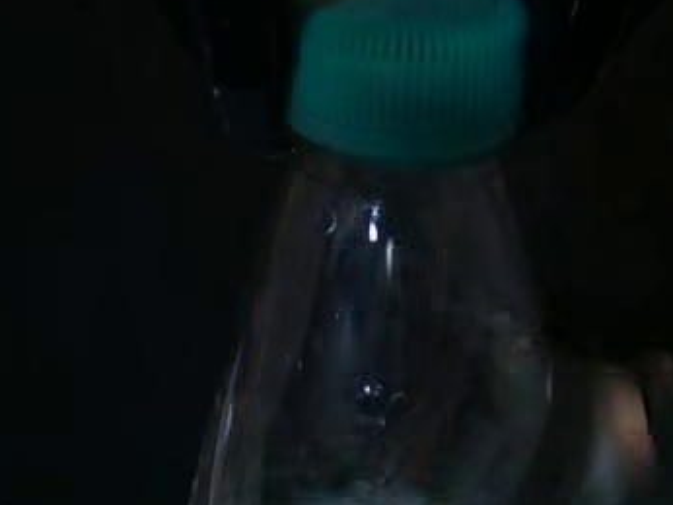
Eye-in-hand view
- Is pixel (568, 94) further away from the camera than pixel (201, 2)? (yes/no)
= yes
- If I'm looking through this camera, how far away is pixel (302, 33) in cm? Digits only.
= 8.4
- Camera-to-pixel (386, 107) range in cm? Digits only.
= 8.3
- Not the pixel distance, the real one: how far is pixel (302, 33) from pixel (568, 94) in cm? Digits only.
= 3.5
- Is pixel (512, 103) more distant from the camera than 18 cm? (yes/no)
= no
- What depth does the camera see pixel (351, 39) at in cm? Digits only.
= 8.2
